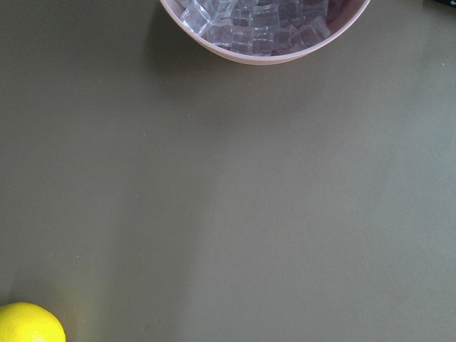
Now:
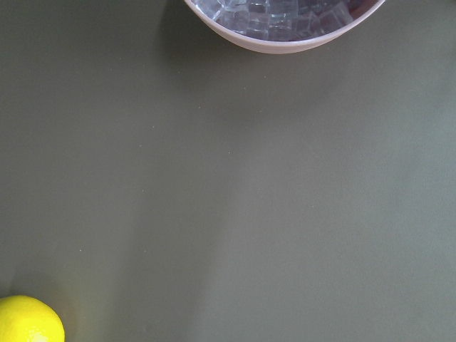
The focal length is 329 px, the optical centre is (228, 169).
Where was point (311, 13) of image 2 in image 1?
[292, 26]
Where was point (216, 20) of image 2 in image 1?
[202, 34]
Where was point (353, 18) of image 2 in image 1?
[331, 31]
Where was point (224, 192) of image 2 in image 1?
[214, 195]
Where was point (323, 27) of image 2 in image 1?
[303, 39]
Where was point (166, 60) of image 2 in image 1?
[154, 71]
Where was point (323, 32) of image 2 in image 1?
[303, 44]
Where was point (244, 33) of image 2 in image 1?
[229, 45]
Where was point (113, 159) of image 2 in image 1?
[106, 167]
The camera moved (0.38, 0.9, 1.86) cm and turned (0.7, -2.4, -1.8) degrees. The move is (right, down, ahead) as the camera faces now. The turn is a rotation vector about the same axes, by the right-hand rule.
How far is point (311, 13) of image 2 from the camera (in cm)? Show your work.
Same point in image 1: (292, 26)
Lens distortion: small
Corrected for the turn = (292, 26) rotated by (-0.7, 2.4, 1.8) degrees = (310, 32)
Shift in y = 32 - 13 = 19 px
Pixels from centre = 32 - 169 = -137 px
Depth = (focal length × move down - pixels from centre × move ahead) / shift = (329 × 0.9 - (-137) × 1.86) / 19 = (296.1 - (-254.82)) / 19 = 550.92 / 19 = 29.0 cm
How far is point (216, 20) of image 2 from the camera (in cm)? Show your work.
Same point in image 1: (202, 34)
Lens distortion: small
Corrected for the turn = (202, 34) rotated by (-0.7, 2.4, 1.8) degrees = (220, 38)
Shift in y = 38 - 20 = 18 px
Pixels from centre = 38 - 169 = -131 px
Depth = (focal length × move down - pixels from centre × move ahead) / shift = (329 × 0.9 - (-131) × 1.86) / 18 = (296.1 - (-243.66)) / 18 = 539.76 / 18 = 30.0 cm
